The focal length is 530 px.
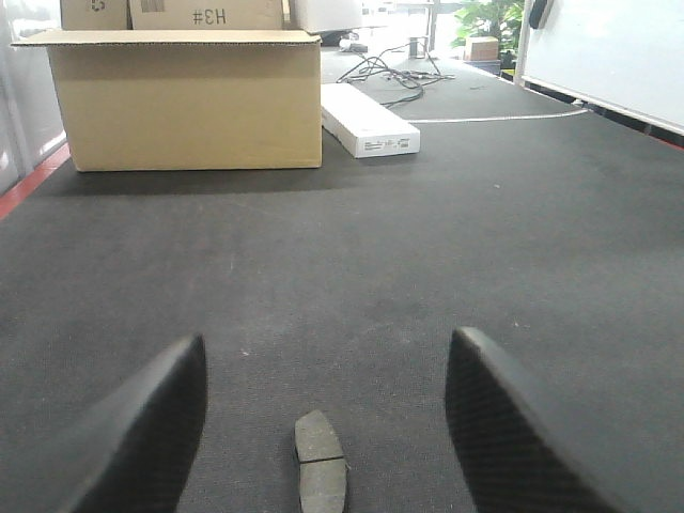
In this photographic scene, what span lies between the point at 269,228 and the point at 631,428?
1.649 ft

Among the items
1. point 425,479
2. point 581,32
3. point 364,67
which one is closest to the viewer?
point 425,479

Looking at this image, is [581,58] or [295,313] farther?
[581,58]

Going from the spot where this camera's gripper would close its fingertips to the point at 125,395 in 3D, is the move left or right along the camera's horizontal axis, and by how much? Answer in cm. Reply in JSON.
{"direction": "left", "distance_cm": 3.5}

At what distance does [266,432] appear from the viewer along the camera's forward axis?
0.413 meters

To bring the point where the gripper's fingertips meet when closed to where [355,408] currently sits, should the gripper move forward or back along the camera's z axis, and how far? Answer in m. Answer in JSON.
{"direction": "forward", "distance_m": 0.263}

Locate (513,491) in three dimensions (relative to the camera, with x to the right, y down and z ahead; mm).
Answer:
(28, 40, 83)

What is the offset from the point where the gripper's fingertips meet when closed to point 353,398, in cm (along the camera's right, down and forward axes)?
(1.6, 9.1, 27.0)

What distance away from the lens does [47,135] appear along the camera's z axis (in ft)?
3.646

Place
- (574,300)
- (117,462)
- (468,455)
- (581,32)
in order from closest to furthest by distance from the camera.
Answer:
(117,462), (468,455), (574,300), (581,32)

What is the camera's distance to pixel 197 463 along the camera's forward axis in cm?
38.4

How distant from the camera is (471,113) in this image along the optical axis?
140.8 centimetres

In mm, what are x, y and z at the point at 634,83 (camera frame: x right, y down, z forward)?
(726, -363, 1277)

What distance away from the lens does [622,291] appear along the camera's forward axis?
0.554m

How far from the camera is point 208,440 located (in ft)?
1.323

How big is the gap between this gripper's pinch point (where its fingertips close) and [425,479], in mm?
268

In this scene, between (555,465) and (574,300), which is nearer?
(555,465)

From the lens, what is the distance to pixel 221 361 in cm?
48.7

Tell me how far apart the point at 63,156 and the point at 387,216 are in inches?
28.40

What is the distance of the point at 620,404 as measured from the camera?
420 mm

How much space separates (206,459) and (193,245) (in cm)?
36.6

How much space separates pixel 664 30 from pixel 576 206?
2.104 ft

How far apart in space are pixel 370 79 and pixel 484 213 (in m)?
1.218

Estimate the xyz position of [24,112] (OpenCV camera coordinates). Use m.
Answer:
(-0.588, -0.234, 1.016)

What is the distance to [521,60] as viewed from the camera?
1769 millimetres

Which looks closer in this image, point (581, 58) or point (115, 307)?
point (115, 307)
